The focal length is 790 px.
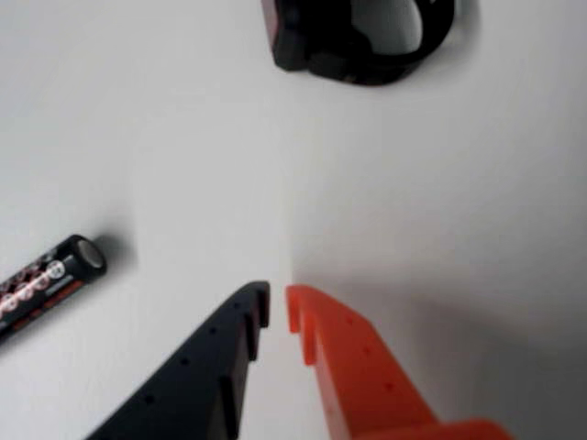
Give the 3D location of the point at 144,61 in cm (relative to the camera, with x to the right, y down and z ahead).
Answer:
(-8.4, -8.4, 44.8)

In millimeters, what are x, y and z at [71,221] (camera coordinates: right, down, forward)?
(-123, 7, 440)

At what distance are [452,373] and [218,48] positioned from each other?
218 millimetres

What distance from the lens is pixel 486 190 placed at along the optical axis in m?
0.423

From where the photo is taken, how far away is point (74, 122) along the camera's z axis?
44.7 cm

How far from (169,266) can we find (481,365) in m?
0.173

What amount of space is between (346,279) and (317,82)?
4.34 inches

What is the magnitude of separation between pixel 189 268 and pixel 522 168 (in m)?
0.186

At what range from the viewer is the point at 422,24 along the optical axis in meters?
0.438

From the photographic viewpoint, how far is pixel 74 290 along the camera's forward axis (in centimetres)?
42.0

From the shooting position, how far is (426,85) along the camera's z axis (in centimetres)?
43.2

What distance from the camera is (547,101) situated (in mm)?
426

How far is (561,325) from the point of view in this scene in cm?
41.2

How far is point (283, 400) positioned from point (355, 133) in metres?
0.148

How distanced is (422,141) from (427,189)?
0.026 m

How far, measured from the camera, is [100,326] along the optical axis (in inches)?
17.00

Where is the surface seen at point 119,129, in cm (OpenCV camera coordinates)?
(-9.7, -4.5, 44.4)

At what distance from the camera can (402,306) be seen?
0.418m
